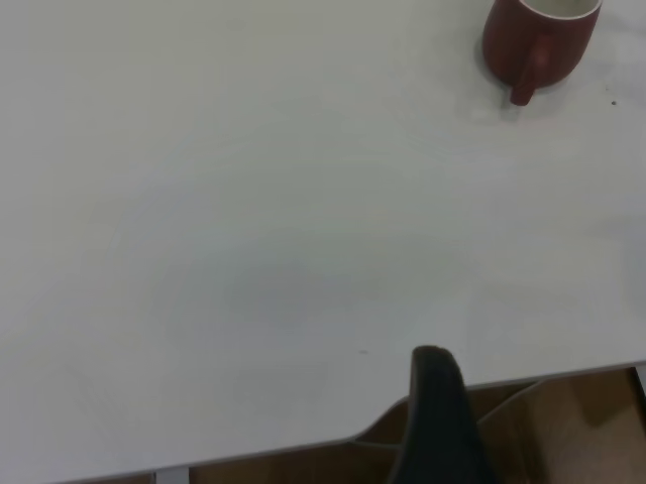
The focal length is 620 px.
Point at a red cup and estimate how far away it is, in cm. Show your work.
Location: (540, 40)
Edges: (482, 52), (583, 52)
Apparent span = 583 - 482 = 101 px
Actual span ≈ 8.7 cm
Depth = focal length × actual span / apparent span = 620 × 8.7 / 101 = 53.4 cm
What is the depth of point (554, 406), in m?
1.325
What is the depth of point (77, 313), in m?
0.476
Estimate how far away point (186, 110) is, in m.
0.560
